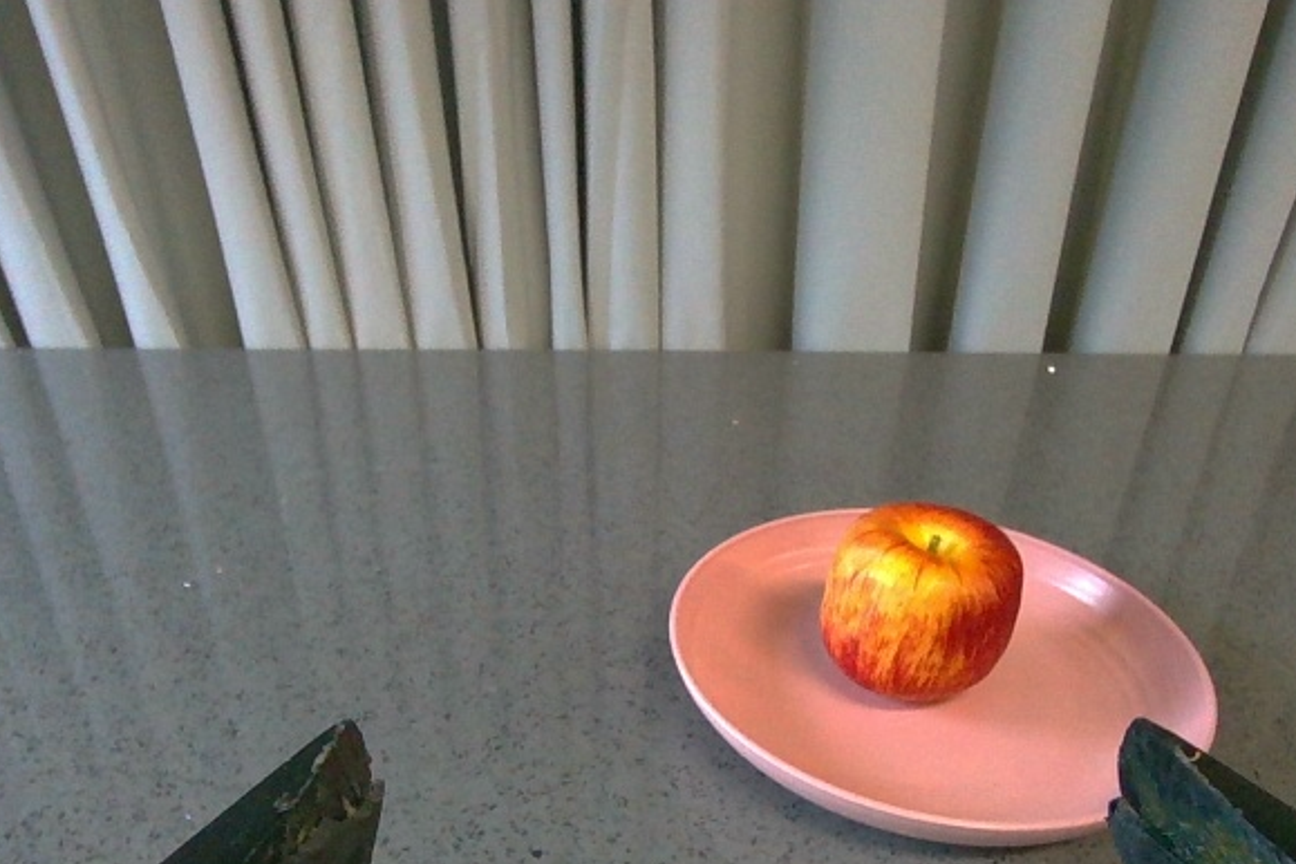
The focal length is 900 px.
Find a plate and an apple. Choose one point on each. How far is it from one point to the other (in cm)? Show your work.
Plate: pixel (1010, 762), depth ≈ 31.0 cm
Apple: pixel (925, 576), depth ≈ 30.1 cm
Difference across the image ≈ 7.3 cm
Depth difference = 31.0 - 30.1 = 0.9 cm
Straight-line distance = sqrt(difference across the image^2 + depth difference^2) = sqrt(7.3^2 + 0.9^2) = 7.4 cm
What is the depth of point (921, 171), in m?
0.654
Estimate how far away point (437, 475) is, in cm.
52.2
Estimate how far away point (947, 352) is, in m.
0.726
